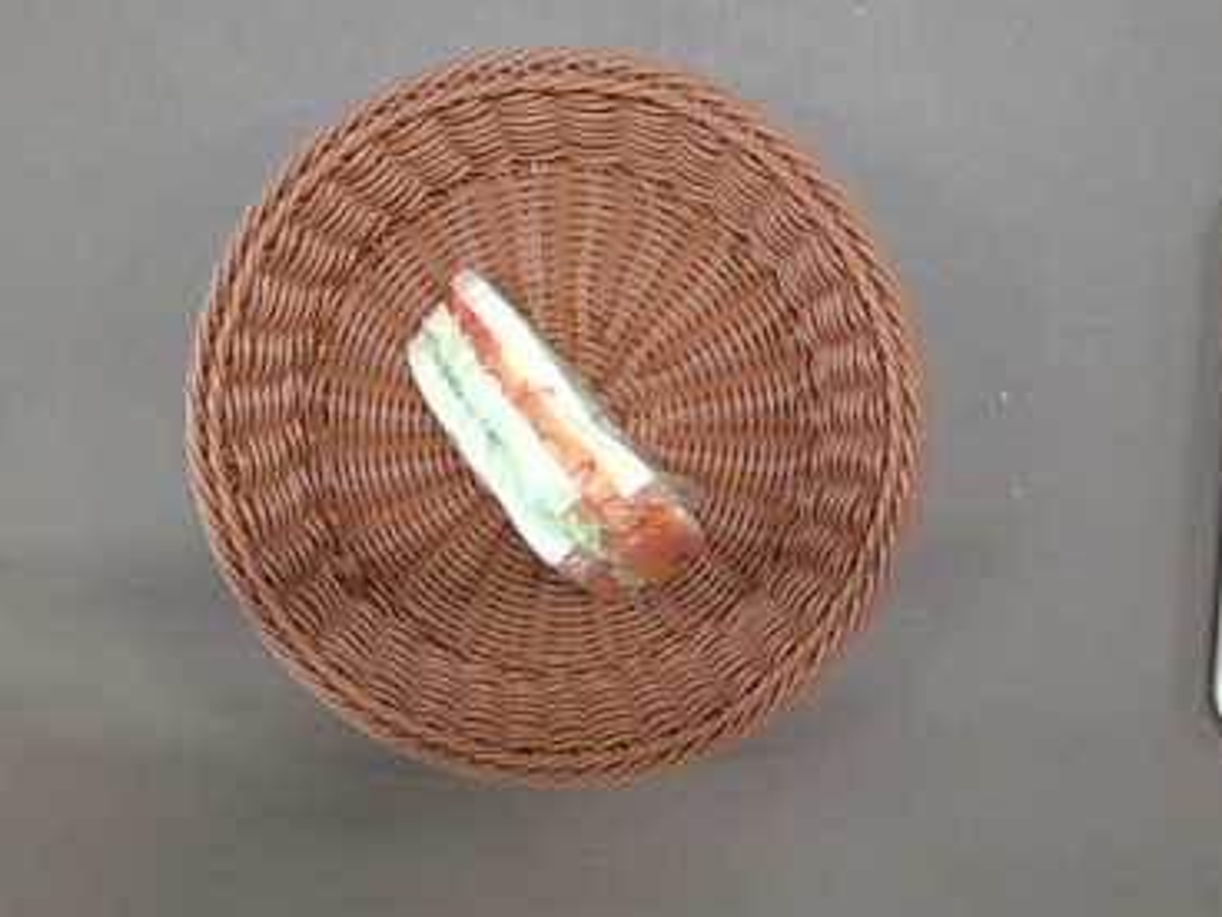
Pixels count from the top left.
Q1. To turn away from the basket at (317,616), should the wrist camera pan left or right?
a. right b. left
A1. a.

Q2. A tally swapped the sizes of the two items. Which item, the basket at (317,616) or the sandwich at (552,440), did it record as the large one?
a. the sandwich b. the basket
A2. a.

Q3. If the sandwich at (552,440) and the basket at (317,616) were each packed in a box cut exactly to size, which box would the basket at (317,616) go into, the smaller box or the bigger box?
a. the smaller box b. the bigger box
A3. b.

